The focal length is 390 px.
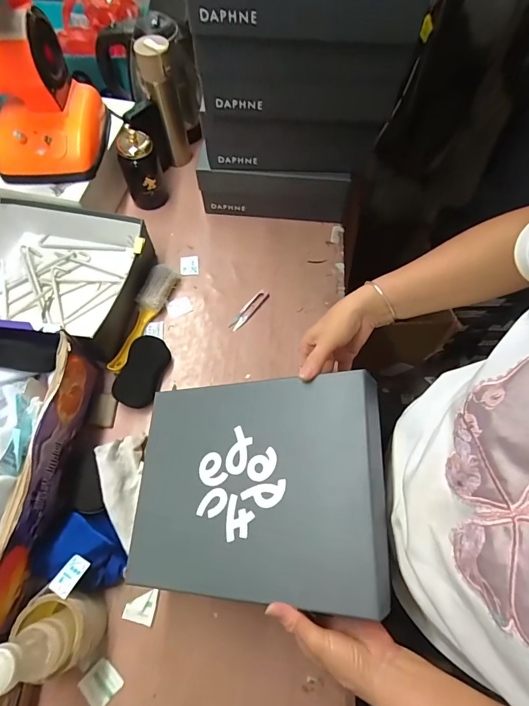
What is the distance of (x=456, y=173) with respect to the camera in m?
1.006

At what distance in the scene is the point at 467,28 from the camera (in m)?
0.808

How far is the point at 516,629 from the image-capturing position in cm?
23.7

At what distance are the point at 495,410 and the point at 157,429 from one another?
16.09 inches

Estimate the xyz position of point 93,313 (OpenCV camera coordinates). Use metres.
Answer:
(-0.319, -0.074, 0.725)

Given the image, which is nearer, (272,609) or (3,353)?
(272,609)

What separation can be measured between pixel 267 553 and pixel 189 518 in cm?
10.5

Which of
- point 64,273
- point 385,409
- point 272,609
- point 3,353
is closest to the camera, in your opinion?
point 272,609

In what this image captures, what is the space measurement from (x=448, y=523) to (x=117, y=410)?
1.702 ft

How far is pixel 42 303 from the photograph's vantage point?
0.733 meters

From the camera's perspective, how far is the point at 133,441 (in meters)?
0.617

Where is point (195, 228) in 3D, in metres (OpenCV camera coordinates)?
(-0.148, -0.270, 0.839)

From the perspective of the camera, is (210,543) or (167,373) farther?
(167,373)

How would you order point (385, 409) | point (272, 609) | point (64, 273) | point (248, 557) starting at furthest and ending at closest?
point (385, 409) → point (64, 273) → point (248, 557) → point (272, 609)

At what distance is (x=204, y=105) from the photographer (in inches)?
24.12

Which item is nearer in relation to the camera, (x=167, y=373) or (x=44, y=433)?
(x=44, y=433)

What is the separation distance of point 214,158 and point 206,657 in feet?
2.606

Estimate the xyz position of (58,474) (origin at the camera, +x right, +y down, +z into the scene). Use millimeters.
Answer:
(-306, 181, 577)

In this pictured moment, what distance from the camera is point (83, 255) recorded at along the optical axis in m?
0.781

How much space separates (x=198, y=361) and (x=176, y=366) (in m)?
0.041

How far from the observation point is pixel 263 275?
767 millimetres

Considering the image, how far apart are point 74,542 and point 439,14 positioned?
109.0 centimetres

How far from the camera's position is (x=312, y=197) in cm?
76.8
